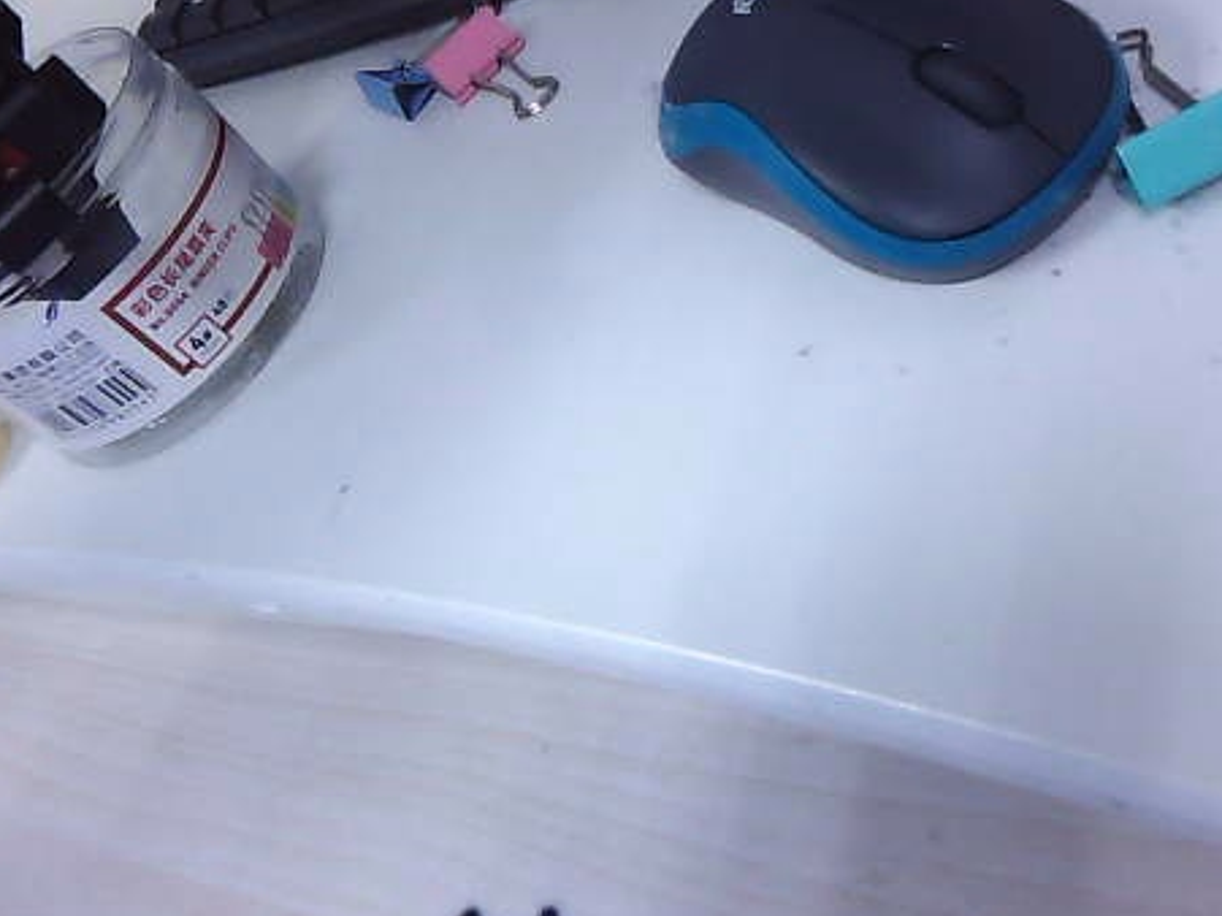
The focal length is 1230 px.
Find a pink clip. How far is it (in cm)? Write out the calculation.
Location: (483, 44)
Edge pixels: (463, 103), (525, 42)
Size in the image = sqrt((525 - 463)**2 + (103 - 42)**2) = 87 px
True size ~ 2.5 cm
Distance = focal length * true size / size in the image = 1230 * 2.5 / 87 = 35.3 cm
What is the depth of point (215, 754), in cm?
33.7
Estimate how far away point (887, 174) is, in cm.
21.2
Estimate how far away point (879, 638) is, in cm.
18.9
